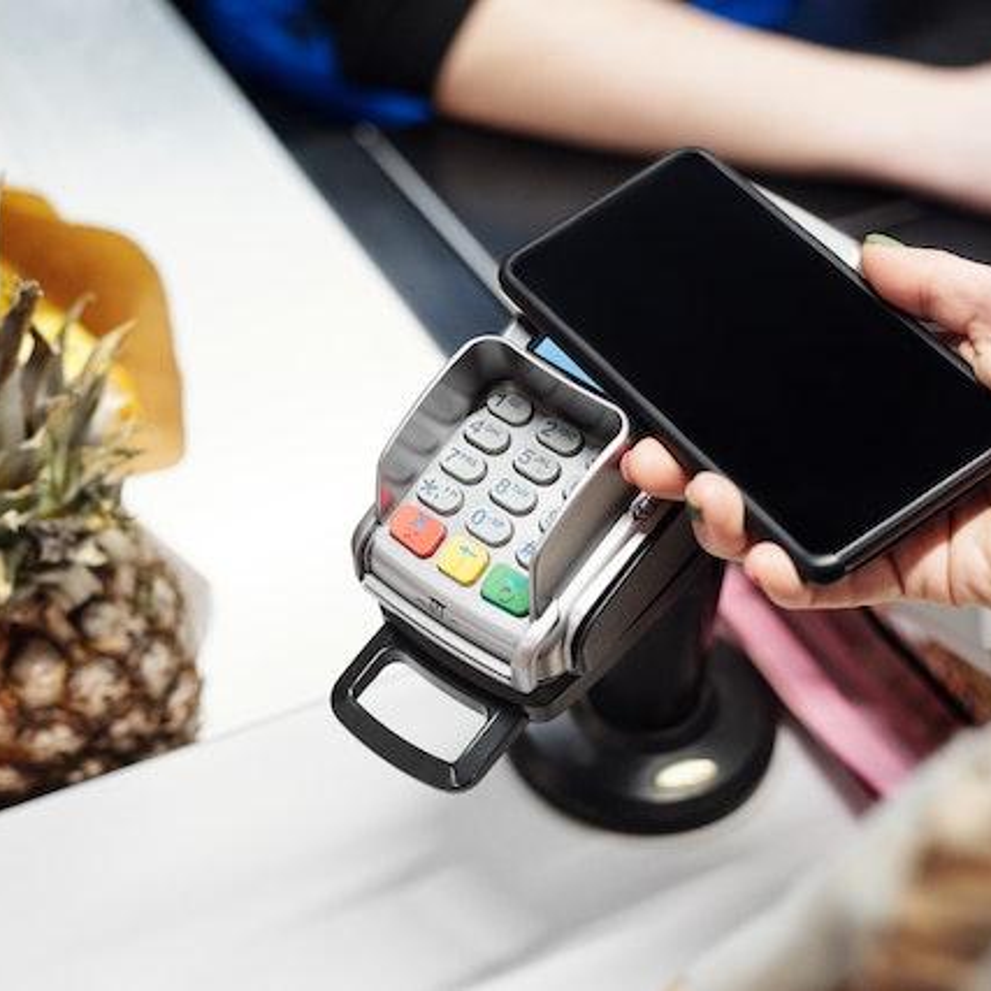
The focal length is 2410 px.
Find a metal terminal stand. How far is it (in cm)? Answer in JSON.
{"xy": [660, 727], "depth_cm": 87.9}
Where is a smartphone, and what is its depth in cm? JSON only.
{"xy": [762, 363], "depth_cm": 79.0}
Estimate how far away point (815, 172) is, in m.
1.131
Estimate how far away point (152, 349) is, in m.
0.967
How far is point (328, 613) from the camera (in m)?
0.957
